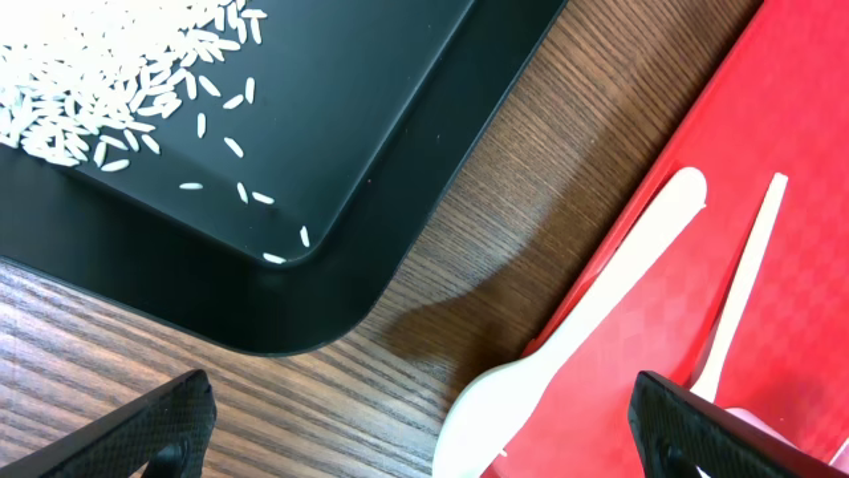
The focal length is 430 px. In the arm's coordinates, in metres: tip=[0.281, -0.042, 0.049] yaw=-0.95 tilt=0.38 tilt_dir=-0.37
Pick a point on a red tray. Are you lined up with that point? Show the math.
Red tray: pixel (764, 126)
Going straight down, the gripper lands at: (367, 292)
Offset right in the image ≈ 0.177 m
Offset up in the image ≈ 0.060 m
Image right, in the arm's axes = (cos(yaw), sin(yaw)) = (cos(-0.95), sin(-0.95)) = (0.582, -0.813)
Image up, in the arm's axes = (-sin(yaw), cos(yaw)) = (0.813, 0.582)
Move = offset right · image right + offset up · image up = 0.177 · (0.582, -0.813) + 0.060 · (0.813, 0.582) = (0.152, -0.109) m
New position = tip + move = (0.281, -0.042) + (0.152, -0.109) = (0.433, -0.151) m
Length of the move = √(0.152² + (-0.109)²) = 0.187 m
Lined up (within 0.02 m)? 0.187 ≥ 0.02, so no
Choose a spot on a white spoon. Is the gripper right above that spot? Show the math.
White spoon: pixel (494, 406)
Going straight down, the gripper lands at: (367, 292)
Offset right in the image ≈ 0.038 m
Offset up in the image ≈ -0.036 m
Image right, in the arm's axes = (cos(yaw), sin(yaw)) = (cos(-0.95), sin(-0.95)) = (0.582, -0.813)
Image up, in the arm's axes = (-sin(yaw), cos(yaw)) = (0.813, 0.582)
Move = offset right · image right + offset up · image up = 0.038 · (0.582, -0.813) + (-0.036) · (0.813, 0.582) = (-0.007, -0.052) m
New position = tip + move = (0.281, -0.042) + (-0.007, -0.052) = (0.274, -0.094) m
Length of the move = √((-0.007)² + (-0.052)²) = 0.052 m
Lined up (within 0.02 m)? 0.052 ≥ 0.02, so no
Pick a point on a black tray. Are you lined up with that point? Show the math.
Black tray: pixel (84, 234)
Going straight down, the gripper lands at: (367, 292)
Offset right in the image ≈ -0.073 m
Offset up in the image ≈ 0.031 m
Image right, in the arm's axes = (cos(yaw), sin(yaw)) = (cos(-0.95), sin(-0.95)) = (0.582, -0.813)
Image up, in the arm's axes = (-sin(yaw), cos(yaw)) = (0.813, 0.582)
Move = offset right · image right + offset up · image up = -0.073 · (0.582, -0.813) + 0.031 · (0.813, 0.582) = (-0.017, 0.077) m
New position = tip + move = (0.281, -0.042) + (-0.017, 0.077) = (0.264, 0.035) m
Length of the move = √((-0.017)² + 0.077²) = 0.079 m
Lined up (within 0.02 m)? 0.079 ≥ 0.02, so no
